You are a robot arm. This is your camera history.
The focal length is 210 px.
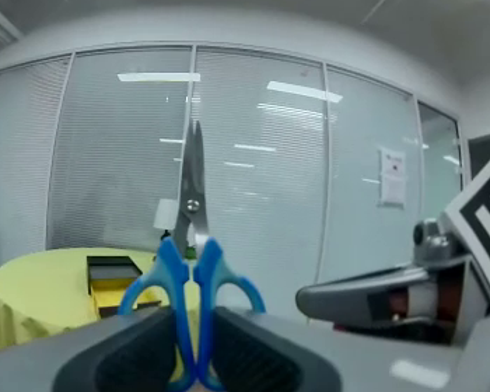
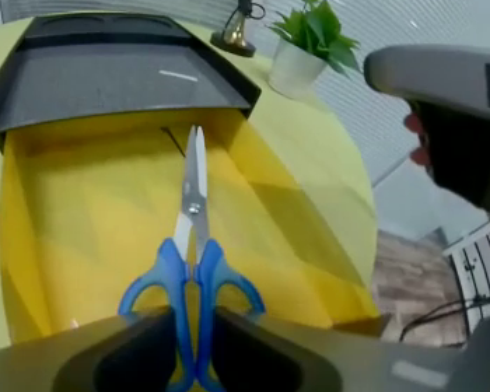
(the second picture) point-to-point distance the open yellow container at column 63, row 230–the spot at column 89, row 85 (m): 0.11
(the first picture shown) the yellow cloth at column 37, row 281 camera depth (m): 0.49
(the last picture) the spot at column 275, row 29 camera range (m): 0.34
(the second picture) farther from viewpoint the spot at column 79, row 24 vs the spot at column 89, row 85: spot at column 79, row 24
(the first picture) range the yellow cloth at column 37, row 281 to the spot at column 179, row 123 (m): 1.32
